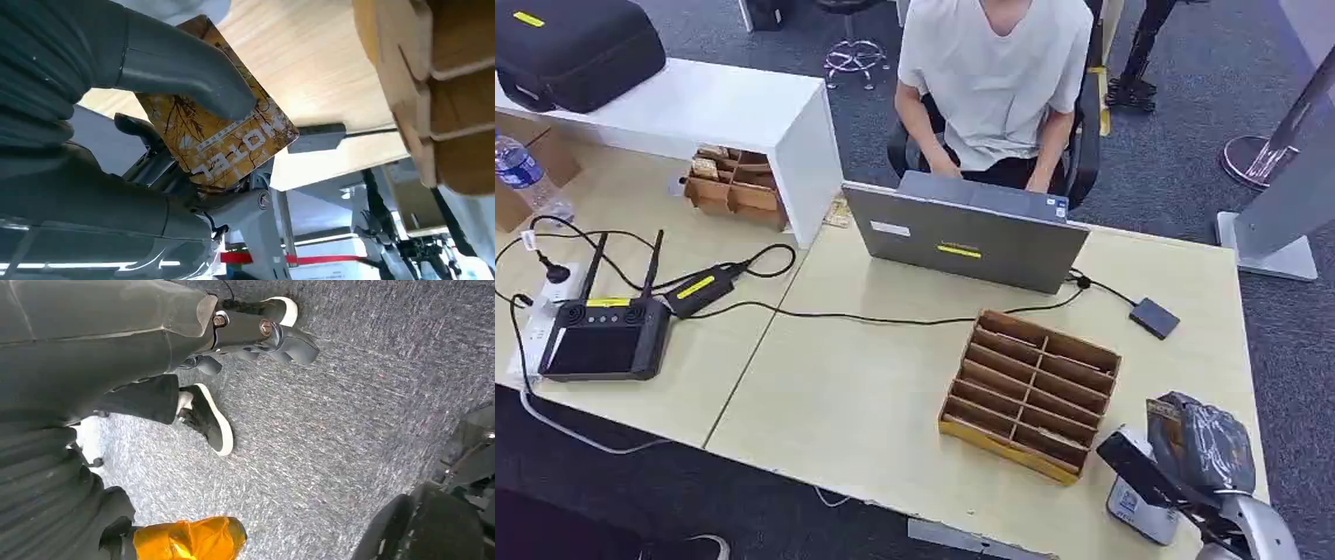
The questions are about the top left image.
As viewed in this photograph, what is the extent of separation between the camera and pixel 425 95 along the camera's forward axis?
0.290 ft

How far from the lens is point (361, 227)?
1727 millimetres

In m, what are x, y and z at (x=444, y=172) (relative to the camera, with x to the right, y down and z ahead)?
(0.090, 0.014, 0.114)

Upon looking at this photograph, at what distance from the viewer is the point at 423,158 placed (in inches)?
4.23

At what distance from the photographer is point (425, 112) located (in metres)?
0.092

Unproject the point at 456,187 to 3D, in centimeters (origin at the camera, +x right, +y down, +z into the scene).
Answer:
(9.2, 2.0, 11.0)

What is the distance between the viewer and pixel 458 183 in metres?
0.111

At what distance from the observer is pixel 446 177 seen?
0.371ft

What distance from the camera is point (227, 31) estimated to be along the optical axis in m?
0.185

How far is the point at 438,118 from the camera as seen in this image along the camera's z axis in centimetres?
9.6

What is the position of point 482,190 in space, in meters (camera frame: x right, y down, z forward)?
(0.099, 0.021, 0.106)

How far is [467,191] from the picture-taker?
10.8 centimetres
